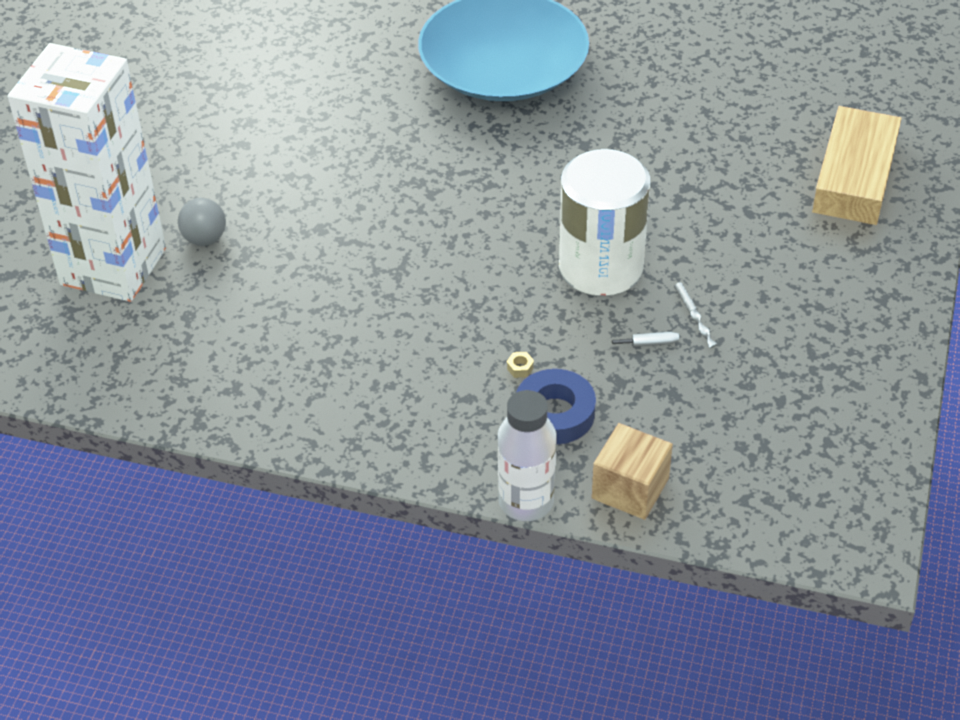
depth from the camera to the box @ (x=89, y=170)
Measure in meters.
1.38
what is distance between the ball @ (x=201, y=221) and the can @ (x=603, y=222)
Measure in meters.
0.36
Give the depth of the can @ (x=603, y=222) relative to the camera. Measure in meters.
1.42
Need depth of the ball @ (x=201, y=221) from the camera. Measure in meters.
1.51
